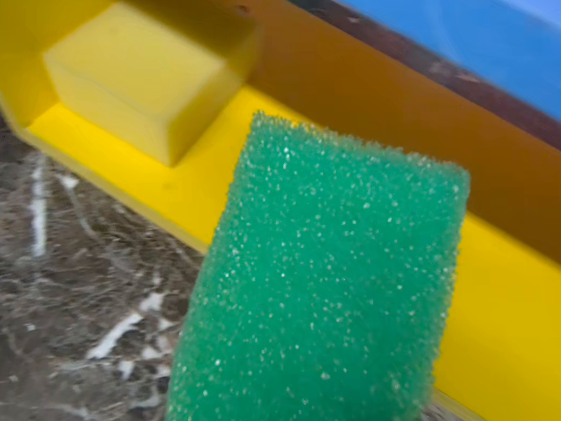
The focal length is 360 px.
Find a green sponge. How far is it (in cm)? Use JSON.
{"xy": [301, 382], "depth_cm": 7.5}
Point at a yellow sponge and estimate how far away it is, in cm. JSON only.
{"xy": [147, 71], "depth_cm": 17.9}
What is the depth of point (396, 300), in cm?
7.7
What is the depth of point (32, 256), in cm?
17.2
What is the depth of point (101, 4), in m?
0.191
